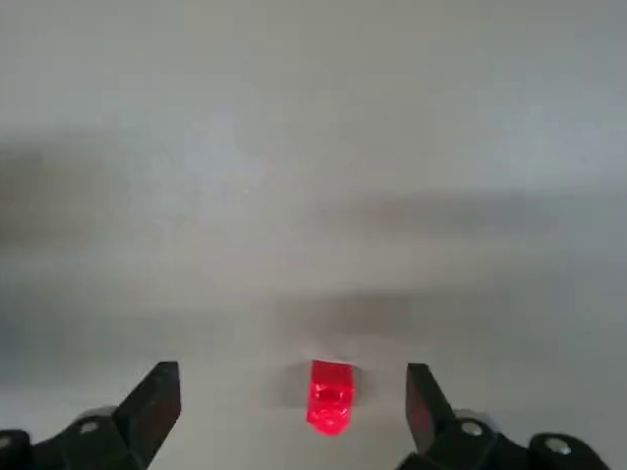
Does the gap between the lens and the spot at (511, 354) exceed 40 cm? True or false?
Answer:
False
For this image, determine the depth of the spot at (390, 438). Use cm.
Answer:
30.9 cm
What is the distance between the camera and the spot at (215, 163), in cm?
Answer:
28.7 cm
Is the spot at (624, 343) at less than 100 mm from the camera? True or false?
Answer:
False
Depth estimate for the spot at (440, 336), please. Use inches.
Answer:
11.7 in
